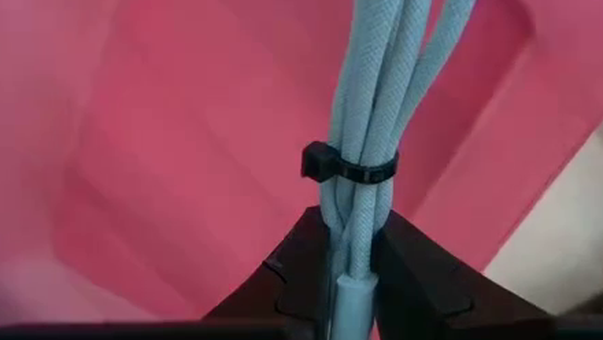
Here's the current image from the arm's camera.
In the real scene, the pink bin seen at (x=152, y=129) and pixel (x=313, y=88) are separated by 0.08m, point to point.
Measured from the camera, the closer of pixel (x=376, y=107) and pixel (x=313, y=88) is pixel (x=376, y=107).
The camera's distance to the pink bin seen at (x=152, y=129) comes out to 0.21m.
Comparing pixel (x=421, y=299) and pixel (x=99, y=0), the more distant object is pixel (x=99, y=0).
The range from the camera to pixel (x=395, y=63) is 0.08m.
